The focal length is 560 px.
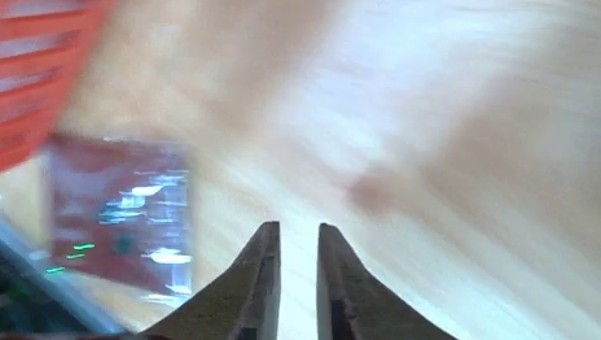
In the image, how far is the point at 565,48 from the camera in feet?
0.539

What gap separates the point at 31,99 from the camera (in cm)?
19.4

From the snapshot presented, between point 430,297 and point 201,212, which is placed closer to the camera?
point 430,297

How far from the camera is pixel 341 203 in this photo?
200 millimetres

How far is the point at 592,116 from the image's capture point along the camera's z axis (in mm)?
166

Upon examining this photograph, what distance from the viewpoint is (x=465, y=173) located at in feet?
0.598

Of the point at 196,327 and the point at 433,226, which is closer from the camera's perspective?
the point at 196,327

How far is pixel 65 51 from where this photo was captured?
192 millimetres

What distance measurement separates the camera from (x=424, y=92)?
0.181 m

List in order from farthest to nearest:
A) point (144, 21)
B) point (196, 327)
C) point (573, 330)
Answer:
point (144, 21) → point (573, 330) → point (196, 327)

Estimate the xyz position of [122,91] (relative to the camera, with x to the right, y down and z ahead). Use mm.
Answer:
(-70, -31, 220)

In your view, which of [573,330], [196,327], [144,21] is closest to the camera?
[196,327]

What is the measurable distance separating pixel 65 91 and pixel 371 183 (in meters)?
0.118

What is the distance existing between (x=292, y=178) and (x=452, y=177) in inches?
2.23

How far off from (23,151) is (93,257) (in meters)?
0.057

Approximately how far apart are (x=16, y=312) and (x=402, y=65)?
0.632ft

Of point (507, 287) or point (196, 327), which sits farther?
point (507, 287)

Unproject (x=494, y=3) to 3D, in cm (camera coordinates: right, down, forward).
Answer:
(5.8, -5.0, 16.8)

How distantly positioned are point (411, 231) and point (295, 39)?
77 mm

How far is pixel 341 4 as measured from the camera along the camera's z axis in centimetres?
18.4

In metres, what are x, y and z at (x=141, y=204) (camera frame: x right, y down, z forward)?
(-0.064, 0.014, 0.228)

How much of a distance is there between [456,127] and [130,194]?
0.431 feet

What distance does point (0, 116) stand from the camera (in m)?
0.186
